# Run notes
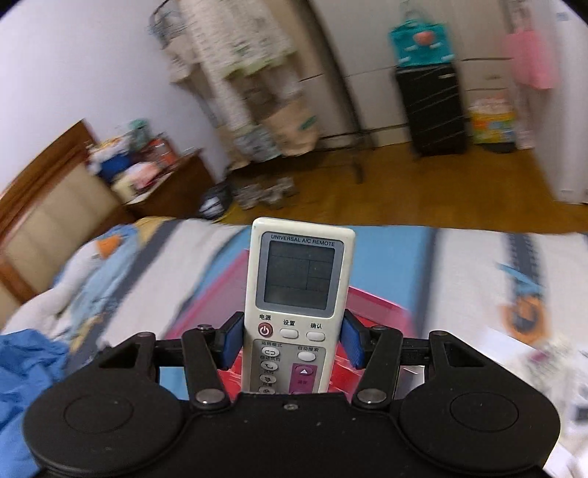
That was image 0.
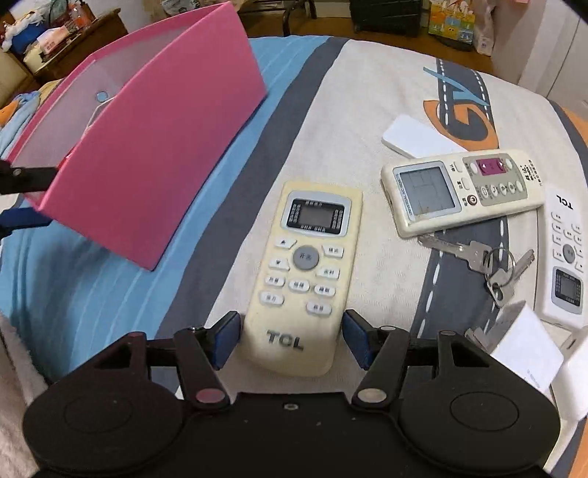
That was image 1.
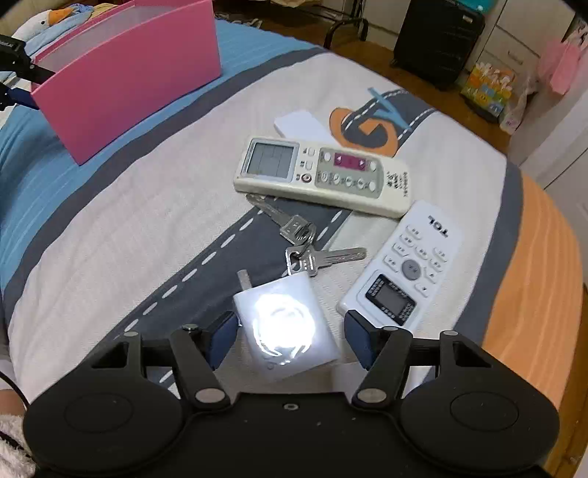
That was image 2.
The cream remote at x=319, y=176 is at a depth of 0.185 m.
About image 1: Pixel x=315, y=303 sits 0.143 m from the camera.
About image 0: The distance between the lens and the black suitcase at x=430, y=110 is 1.113 m.
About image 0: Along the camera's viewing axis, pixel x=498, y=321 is 0.281 m out.
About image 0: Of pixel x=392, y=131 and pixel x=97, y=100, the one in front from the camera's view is pixel x=97, y=100.
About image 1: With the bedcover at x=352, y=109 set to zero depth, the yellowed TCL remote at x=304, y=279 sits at -0.064 m.
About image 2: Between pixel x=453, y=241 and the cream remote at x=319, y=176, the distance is 0.109 m.
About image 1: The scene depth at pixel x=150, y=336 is 0.168 m.
